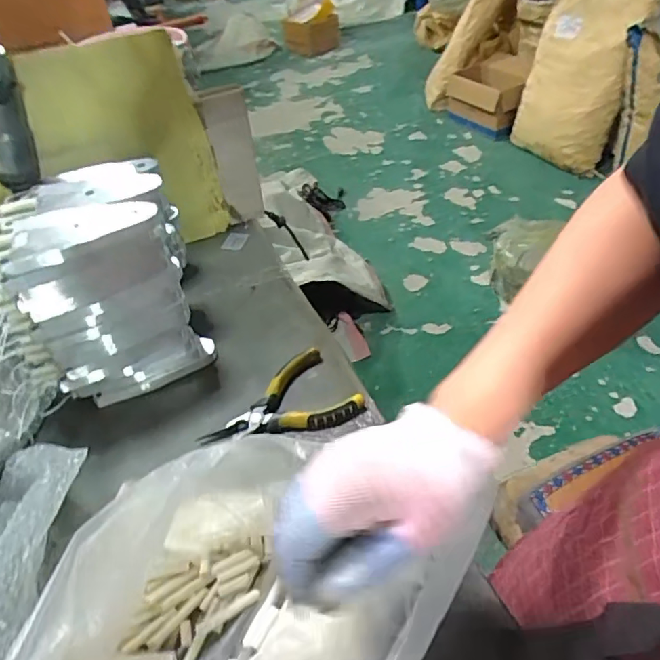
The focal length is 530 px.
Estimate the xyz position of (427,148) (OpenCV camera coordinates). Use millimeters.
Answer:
(467, -874, 2551)

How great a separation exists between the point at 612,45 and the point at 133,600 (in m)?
2.409

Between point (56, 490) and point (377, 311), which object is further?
point (377, 311)

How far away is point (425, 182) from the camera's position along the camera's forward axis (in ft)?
7.672

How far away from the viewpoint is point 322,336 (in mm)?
584

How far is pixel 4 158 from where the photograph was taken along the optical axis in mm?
573

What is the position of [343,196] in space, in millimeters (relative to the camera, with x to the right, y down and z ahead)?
(57, -579, 2298)

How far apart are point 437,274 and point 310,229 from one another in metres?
0.469

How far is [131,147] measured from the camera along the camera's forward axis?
670 millimetres

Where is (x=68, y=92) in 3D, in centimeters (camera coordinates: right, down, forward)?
(-29.4, -26.7, 59.6)

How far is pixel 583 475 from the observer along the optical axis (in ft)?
2.211

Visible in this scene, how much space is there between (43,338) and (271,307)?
0.828ft

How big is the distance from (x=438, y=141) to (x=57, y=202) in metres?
2.319

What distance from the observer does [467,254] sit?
1.925m

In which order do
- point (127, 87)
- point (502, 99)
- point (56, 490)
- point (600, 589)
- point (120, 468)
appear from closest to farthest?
point (600, 589) → point (56, 490) → point (120, 468) → point (127, 87) → point (502, 99)

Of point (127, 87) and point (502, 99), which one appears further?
point (502, 99)

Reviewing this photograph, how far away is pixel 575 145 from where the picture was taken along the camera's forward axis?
2.163 meters

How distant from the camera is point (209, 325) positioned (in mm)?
645

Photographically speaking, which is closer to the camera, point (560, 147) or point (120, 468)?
point (120, 468)

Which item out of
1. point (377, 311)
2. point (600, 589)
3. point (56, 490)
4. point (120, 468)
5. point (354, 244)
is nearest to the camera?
point (600, 589)

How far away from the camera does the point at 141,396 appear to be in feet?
1.841

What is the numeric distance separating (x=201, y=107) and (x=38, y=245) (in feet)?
1.094

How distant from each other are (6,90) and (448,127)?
2.398 metres
